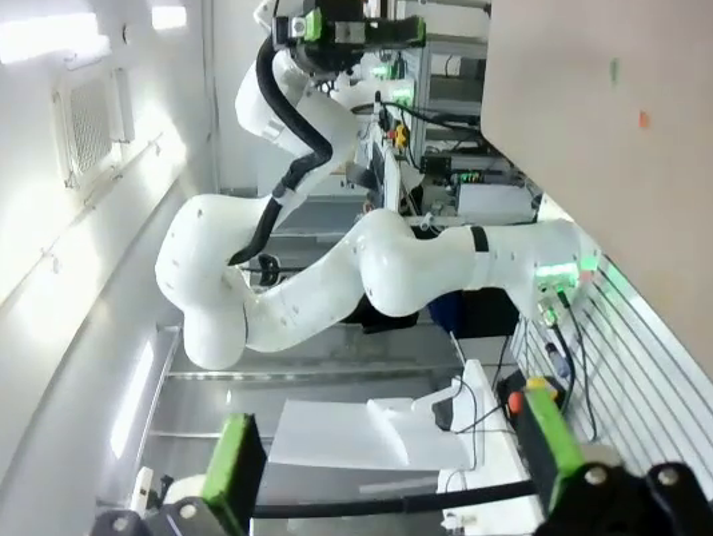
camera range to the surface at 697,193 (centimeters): 39.2
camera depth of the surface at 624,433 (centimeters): 60.9
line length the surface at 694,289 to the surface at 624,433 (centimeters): 30.2
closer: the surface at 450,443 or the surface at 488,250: surface at 488,250
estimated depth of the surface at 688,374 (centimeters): 47.7
